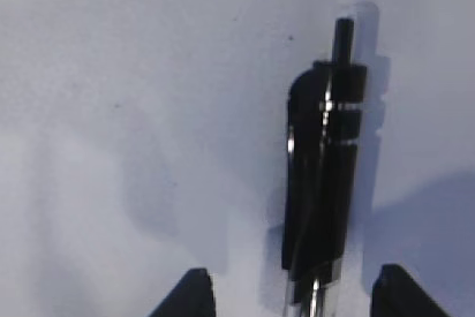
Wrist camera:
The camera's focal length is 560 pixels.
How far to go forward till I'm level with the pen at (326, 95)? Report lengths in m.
0.008 m
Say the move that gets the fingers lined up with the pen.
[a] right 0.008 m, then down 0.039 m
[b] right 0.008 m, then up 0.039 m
b
